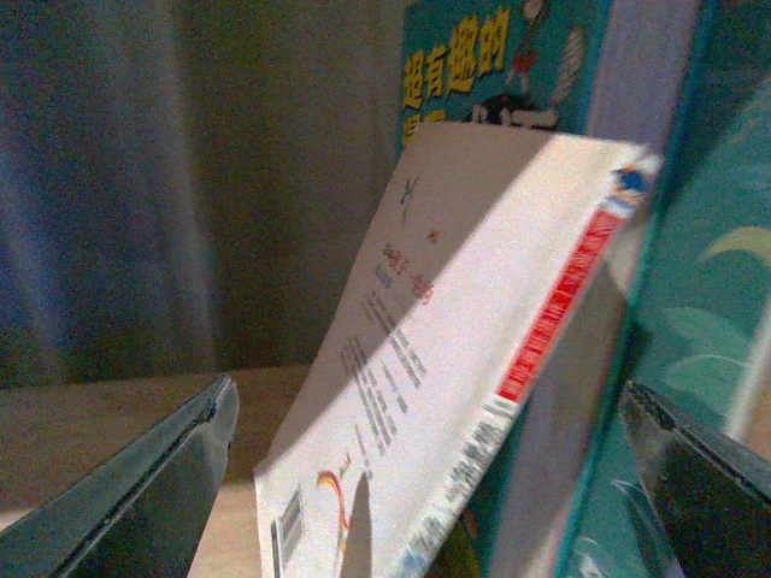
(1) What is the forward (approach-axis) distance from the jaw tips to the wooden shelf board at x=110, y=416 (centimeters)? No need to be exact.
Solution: About 17 cm.
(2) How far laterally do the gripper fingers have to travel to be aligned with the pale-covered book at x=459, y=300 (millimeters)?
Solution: 12 mm right, roughly.
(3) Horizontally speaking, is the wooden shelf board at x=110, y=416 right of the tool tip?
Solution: no
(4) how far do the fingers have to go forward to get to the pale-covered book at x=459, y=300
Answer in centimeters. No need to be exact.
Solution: About 4 cm along the axis.
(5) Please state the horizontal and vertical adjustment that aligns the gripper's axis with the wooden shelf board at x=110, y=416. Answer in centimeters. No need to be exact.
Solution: It's 20 cm left and 17 cm down in the gripper's frame.
